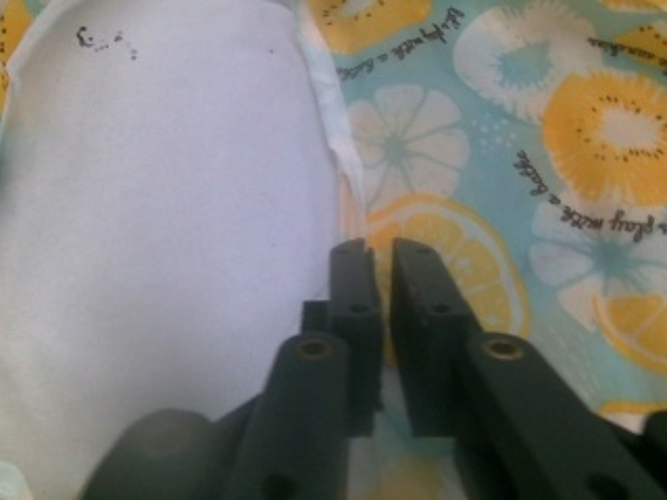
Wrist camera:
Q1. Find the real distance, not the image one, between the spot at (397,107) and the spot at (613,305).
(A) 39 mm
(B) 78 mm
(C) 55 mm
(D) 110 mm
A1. (B) 78 mm

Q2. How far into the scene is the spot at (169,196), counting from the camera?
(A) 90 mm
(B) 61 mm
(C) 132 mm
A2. (C) 132 mm

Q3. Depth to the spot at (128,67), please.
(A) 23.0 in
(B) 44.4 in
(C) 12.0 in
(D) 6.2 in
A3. (D) 6.2 in

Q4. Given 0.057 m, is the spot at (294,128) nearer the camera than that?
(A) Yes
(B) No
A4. (B) No

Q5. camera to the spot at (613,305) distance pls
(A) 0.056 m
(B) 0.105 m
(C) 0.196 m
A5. (B) 0.105 m

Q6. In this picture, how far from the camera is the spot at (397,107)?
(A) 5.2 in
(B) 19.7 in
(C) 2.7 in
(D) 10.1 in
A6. (A) 5.2 in

